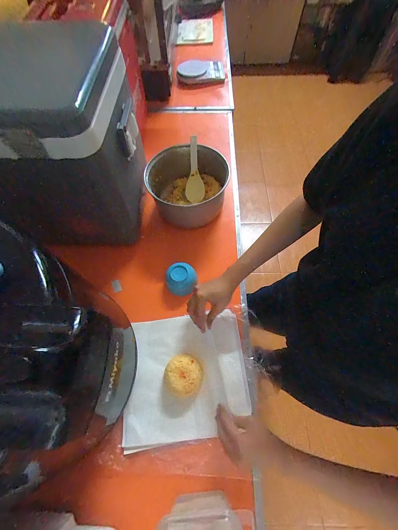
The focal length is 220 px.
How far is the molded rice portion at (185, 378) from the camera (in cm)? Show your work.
Edges: (183, 354), (183, 397)
True span ≈ 9.7 cm
Span in the image = 397 - 354 = 43 px
Distance = focal length · true span / span in the image = 220 · 9.7 / 43 = 49.6 cm
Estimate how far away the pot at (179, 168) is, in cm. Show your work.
Edges: (143, 177), (230, 177)
True span ≈ 26.3 cm
Span in the image = 230 - 143 = 87 px
Distance = focal length · true span / span in the image = 220 · 26.3 / 87 = 66.5 cm
